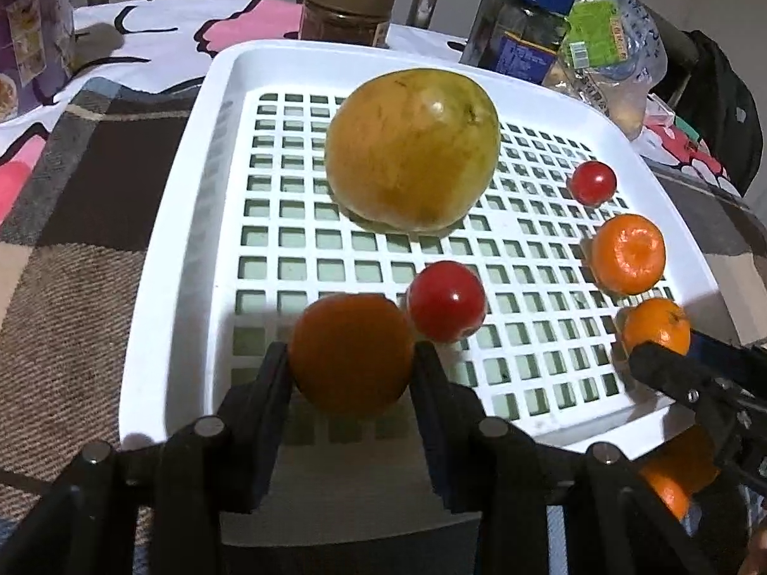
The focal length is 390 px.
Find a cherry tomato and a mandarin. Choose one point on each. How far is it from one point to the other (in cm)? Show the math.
Cherry tomato: pixel (445, 302), depth ≈ 12.8 cm
Mandarin: pixel (351, 354), depth ≈ 10.0 cm
Gap across the image ≈ 3.3 cm
Depth gap = 12.8 - 10.0 = 2.8 cm
Total distance = sqrt(gap across the image^2 + depth gap^2) = sqrt(3.3^2 + 2.8^2) = 4.3 cm
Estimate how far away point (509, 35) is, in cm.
23.9
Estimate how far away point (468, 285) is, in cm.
13.0
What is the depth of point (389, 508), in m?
0.084
